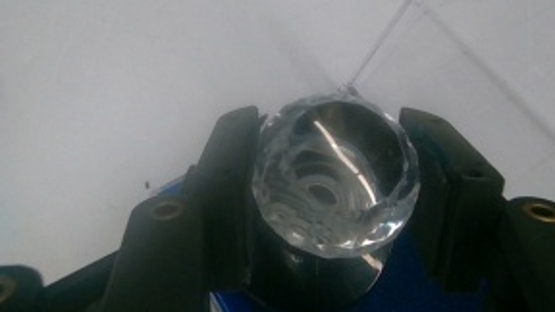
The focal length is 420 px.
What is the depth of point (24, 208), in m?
0.148
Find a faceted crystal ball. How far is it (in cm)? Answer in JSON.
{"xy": [336, 176], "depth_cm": 8.9}
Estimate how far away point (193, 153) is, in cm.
16.5
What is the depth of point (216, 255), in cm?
8.0
